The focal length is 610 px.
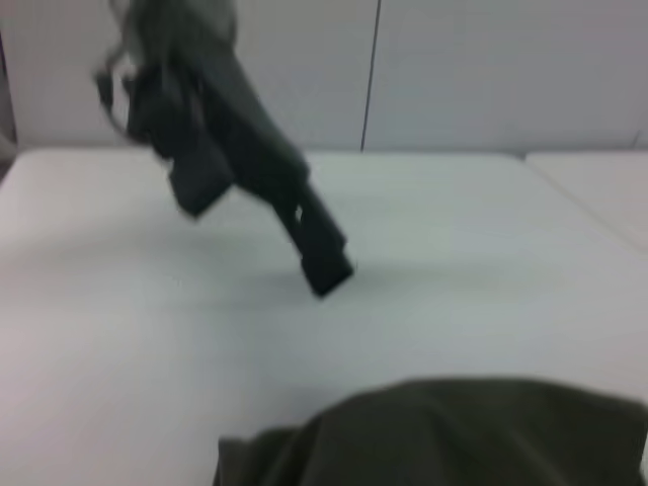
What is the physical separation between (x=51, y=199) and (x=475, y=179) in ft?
1.51

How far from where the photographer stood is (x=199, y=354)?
16.04 inches

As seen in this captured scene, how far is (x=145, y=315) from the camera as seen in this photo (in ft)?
1.45

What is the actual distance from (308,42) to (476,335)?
42.8 centimetres

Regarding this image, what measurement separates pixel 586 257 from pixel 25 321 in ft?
1.54

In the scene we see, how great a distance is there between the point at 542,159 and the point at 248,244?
45.0cm

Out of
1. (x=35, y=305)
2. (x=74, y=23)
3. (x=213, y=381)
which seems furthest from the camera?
(x=74, y=23)

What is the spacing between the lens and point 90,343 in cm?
40.8

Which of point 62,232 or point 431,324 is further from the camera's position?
point 62,232

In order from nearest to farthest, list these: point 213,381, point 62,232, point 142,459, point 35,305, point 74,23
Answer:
point 142,459 → point 213,381 → point 35,305 → point 62,232 → point 74,23

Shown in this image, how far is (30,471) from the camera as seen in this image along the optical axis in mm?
315

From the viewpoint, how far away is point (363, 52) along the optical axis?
736 millimetres

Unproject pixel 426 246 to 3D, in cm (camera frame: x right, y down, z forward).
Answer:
(9.0, 0.2, 56.8)

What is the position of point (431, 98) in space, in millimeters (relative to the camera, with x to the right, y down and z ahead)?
(130, -186, 782)

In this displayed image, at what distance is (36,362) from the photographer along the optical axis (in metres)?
0.39

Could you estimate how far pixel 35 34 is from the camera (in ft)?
2.12

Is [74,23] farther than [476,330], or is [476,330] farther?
[74,23]

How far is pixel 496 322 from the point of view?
0.47 meters

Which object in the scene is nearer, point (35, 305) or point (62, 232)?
point (35, 305)

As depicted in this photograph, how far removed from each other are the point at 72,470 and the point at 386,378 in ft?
0.62

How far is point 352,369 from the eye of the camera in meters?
0.41

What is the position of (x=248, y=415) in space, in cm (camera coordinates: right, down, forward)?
(-4.8, 10.1, 36.2)

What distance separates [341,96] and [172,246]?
32.9 cm
